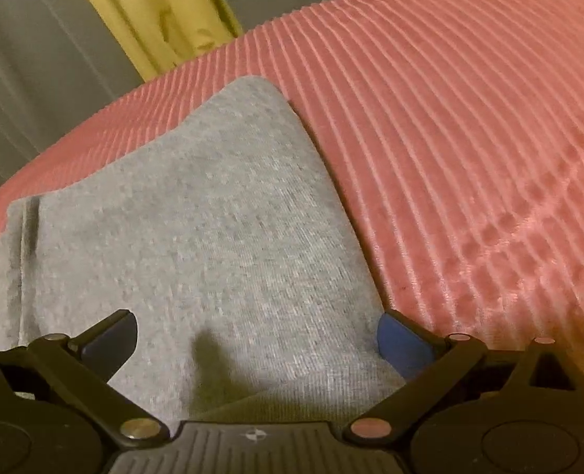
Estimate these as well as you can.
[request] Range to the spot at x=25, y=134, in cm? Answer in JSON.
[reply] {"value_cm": 97.1}
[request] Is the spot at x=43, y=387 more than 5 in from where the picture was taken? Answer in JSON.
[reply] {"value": false}
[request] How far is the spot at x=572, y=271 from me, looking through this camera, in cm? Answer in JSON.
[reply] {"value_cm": 14.3}
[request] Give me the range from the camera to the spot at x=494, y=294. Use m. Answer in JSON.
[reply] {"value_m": 0.152}
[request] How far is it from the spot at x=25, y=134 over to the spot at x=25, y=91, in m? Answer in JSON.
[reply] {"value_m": 0.145}
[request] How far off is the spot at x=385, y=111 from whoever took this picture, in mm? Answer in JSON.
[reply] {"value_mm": 240}
